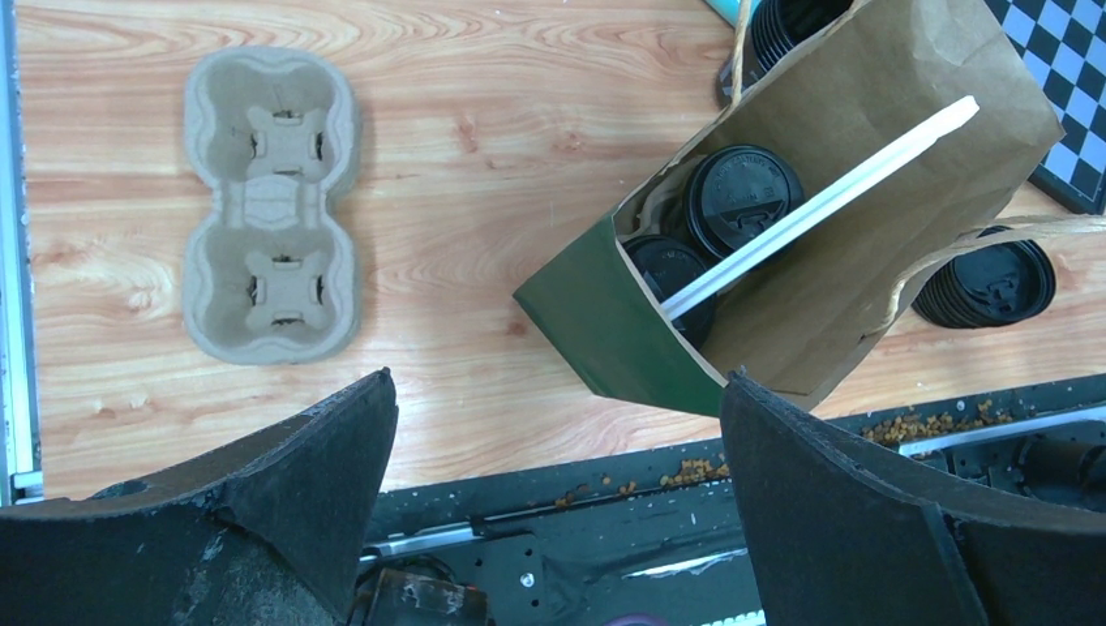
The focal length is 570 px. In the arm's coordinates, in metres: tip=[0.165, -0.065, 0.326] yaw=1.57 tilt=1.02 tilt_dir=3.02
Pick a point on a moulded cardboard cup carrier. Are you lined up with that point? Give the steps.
Moulded cardboard cup carrier: pixel (270, 104)
Going straight down, the gripper lands at: (481, 384)
Offset right in the image ≈ -0.162 m
Offset up in the image ≈ 0.200 m
Image right, in the arm's axes = (cos(yaw), sin(yaw)) = (cos(1.57), sin(1.57)) = (0.001, 1.000)
Image up, in the arm's axes = (-sin(yaw), cos(yaw)) = (-1.000, 0.001)
Move = offset right × image right + offset up × image up = -0.162 × (0.001, 1.000) + 0.200 × (-1.000, 0.001) = (-0.200, -0.162) m
Goal = tip + move = (0.165, -0.065) + (-0.200, -0.162) = (-0.035, -0.227) m
Distance to move = √((-0.200)² + (-0.162)²) = 0.257 m
Lined up (within 0.02 m)? 0.257 ≥ 0.02, so no
